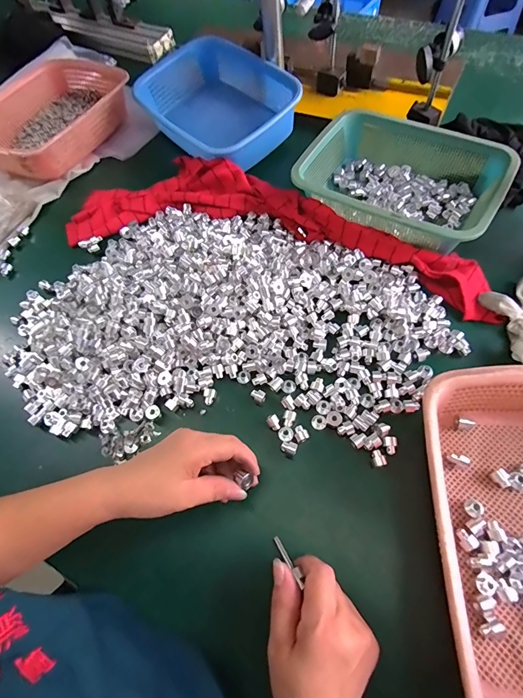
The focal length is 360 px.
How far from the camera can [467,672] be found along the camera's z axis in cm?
25.3

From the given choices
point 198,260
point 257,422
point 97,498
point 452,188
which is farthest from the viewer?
point 452,188

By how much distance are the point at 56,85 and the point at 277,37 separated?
18.05 inches

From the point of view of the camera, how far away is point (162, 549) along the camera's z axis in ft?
1.198

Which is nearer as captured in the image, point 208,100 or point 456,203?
point 456,203

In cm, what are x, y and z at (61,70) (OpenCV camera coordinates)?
(-39.9, -55.6, 71.4)

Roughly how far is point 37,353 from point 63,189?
346 millimetres

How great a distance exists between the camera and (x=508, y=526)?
1.147 feet

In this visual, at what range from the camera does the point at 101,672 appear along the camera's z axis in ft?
0.707

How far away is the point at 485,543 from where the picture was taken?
0.337m

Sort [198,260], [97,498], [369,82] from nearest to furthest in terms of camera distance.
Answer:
[97,498] → [198,260] → [369,82]

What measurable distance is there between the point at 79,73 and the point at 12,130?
0.598 ft

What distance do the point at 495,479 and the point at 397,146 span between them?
1.637 feet

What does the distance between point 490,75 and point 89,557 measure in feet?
3.291

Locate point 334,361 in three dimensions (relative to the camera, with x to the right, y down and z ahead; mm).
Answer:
(91, 15, 441)

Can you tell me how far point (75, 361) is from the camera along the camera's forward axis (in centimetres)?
44.5

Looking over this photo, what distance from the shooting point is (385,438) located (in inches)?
15.39

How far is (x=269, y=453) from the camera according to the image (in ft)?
1.364

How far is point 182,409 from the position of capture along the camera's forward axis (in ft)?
1.427

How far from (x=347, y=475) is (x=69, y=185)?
665 mm

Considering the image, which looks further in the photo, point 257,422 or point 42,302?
point 42,302

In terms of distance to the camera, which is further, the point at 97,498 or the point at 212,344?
the point at 212,344

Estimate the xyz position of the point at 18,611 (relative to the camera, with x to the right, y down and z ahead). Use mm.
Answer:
(-147, 159, 217)
